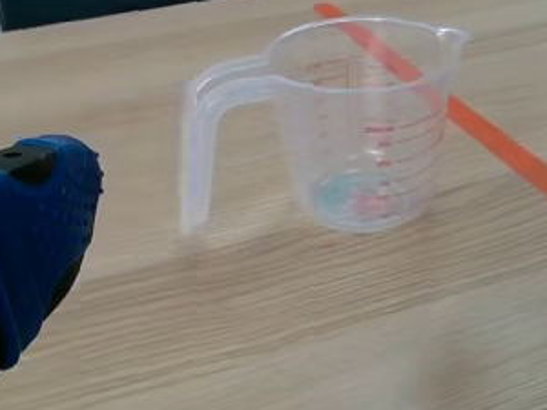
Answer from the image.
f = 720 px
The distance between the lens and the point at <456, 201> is 37.8 centimeters.
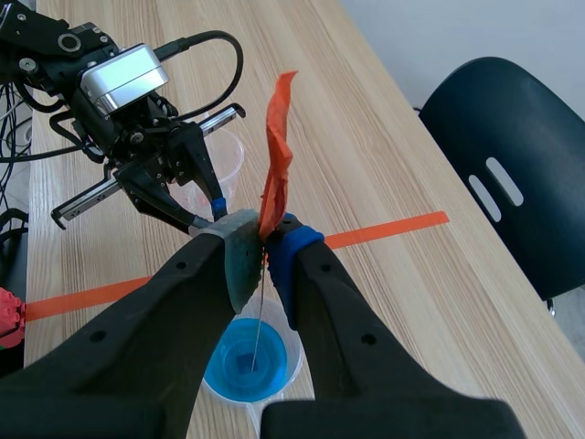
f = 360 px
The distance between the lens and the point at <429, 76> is 105.0 centimeters.
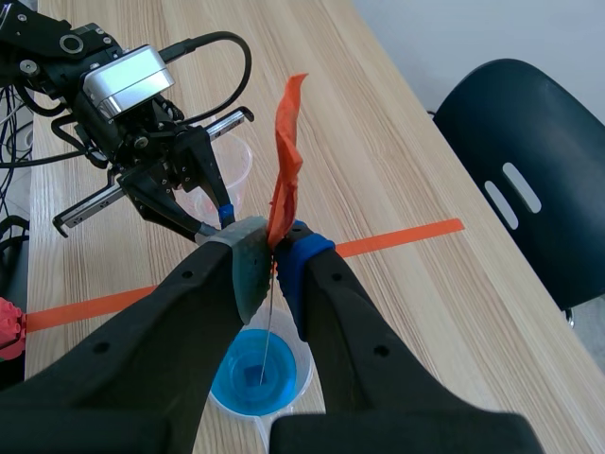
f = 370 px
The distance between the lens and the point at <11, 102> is 111.0 centimeters.
